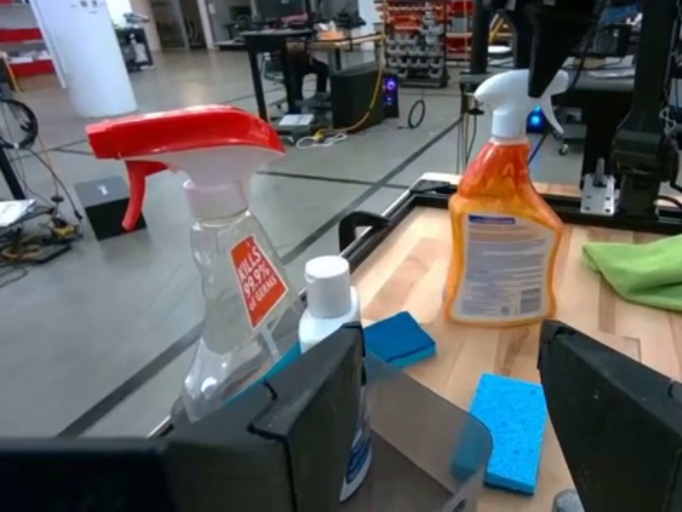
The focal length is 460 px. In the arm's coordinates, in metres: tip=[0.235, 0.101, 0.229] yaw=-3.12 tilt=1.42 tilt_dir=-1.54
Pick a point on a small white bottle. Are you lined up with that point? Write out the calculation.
Small white bottle: at (333, 303)
Spot straight below the gripper: below the image
Offset right in the image ≈ -0.058 m
Offset up in the image ≈ 0.124 m
Image right, in the arm's axes = (cos(yaw), sin(yaw)) = (cos(-3.12), sin(-3.12)) = (-1.000, -0.022)
Image up, in the arm's axes = (-sin(yaw), cos(yaw)) = (0.022, -1.000)
Move = offset right * image right + offset up * image up = -0.058 * (-1.000, -0.022) + 0.124 * (0.022, -1.000) = (0.061, -0.123) m
New position = tip + move = (0.235, 0.101) + (0.061, -0.123) = (0.296, -0.022) m
Length of the move = sqrt(0.061^2 + (-0.123)^2) = 0.137 m
Lined up (within 0.02 m)? 0.137 >= 0.02, so no
